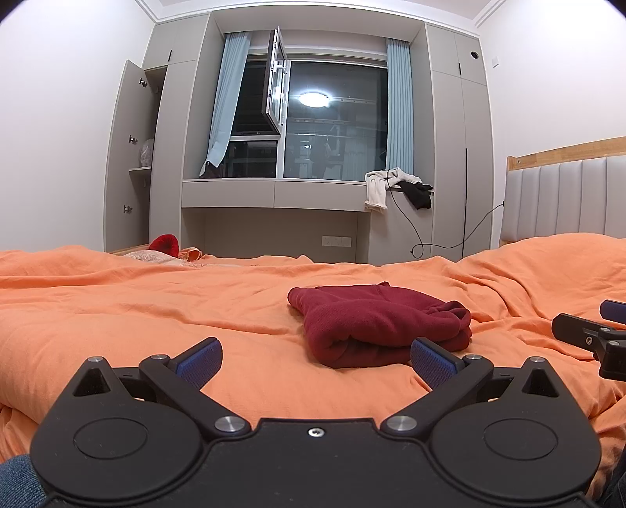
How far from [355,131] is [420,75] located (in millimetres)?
885

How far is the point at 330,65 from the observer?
8.052 feet

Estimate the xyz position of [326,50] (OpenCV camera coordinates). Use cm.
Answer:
(8.9, -210.1, 226.0)

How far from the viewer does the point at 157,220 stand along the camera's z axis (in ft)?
6.361

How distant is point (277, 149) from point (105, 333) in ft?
8.367

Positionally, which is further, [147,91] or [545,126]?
[147,91]

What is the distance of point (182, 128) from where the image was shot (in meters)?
1.838

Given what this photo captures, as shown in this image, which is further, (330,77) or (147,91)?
(330,77)

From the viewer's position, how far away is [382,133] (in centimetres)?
266.7

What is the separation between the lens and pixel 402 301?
0.485 meters

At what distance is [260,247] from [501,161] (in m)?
2.138

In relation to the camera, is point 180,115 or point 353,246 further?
point 353,246

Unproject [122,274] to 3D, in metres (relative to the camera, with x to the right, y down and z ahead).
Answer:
(-0.465, 0.017, 0.584)

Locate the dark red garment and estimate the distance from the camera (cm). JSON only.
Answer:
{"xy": [376, 324], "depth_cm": 30.9}

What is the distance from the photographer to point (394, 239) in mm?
1995

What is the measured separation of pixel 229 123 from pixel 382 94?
1.555 m

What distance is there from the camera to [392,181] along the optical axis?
197.6cm

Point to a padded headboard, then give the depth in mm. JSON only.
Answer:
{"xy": [563, 199], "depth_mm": 985}

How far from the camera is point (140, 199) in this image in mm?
2125
